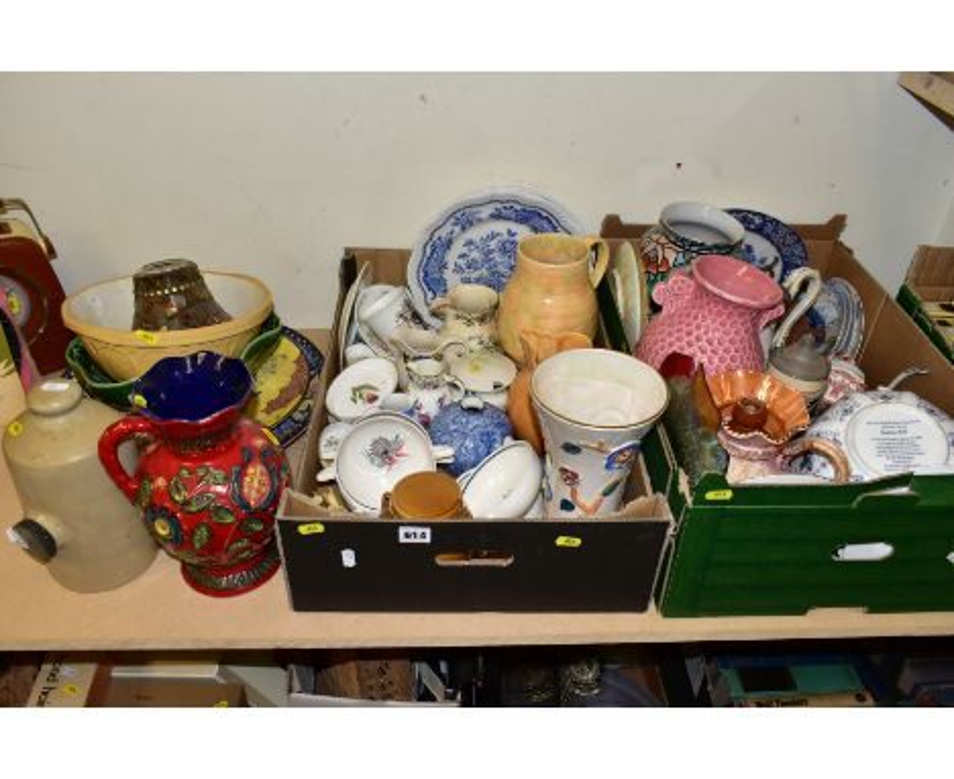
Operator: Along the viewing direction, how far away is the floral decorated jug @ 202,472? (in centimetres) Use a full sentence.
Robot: The floral decorated jug @ 202,472 has a depth from the camera of 103.3 centimetres.
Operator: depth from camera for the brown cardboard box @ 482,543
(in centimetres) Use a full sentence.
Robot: The camera sees the brown cardboard box @ 482,543 at a depth of 102.9 centimetres.
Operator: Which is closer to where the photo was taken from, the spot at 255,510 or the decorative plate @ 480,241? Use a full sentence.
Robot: Of the spot at 255,510 and the decorative plate @ 480,241, the shallower in depth is the spot at 255,510.
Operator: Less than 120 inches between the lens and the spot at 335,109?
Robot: yes
